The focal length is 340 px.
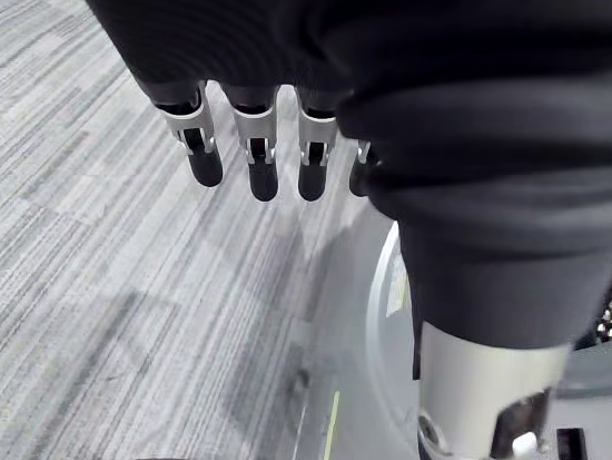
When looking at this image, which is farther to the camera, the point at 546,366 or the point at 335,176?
the point at 335,176

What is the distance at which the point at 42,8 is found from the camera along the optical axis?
2.562 ft

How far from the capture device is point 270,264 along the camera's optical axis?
64.7 centimetres

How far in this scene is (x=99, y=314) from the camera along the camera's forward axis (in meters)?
0.518

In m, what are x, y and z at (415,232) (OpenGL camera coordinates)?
(0.020, 0.000, -0.062)

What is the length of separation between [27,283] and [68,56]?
0.498 metres

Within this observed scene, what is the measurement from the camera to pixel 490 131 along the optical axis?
0.047m

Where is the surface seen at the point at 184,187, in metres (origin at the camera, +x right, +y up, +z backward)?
(-0.235, 0.081, -0.671)

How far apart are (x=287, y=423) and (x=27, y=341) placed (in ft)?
1.248

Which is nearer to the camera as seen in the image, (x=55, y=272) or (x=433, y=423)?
(x=433, y=423)

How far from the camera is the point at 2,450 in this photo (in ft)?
1.354

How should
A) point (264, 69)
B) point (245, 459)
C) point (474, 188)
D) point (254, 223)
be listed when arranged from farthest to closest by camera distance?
1. point (254, 223)
2. point (245, 459)
3. point (264, 69)
4. point (474, 188)

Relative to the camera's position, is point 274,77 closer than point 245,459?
Yes

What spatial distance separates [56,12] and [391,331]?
3.169 ft

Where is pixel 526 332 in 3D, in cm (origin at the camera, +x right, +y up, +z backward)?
(4.1, -1.9, -5.9)

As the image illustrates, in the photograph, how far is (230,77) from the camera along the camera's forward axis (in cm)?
7.8

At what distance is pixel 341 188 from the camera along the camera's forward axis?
0.803 metres

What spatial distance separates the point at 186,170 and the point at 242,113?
1.941ft

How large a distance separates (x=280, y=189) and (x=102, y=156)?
333 mm

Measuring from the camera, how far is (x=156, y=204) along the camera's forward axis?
634 millimetres

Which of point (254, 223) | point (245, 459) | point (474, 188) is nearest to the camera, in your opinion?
point (474, 188)

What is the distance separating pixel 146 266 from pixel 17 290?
0.537 feet

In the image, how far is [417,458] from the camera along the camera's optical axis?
0.284m
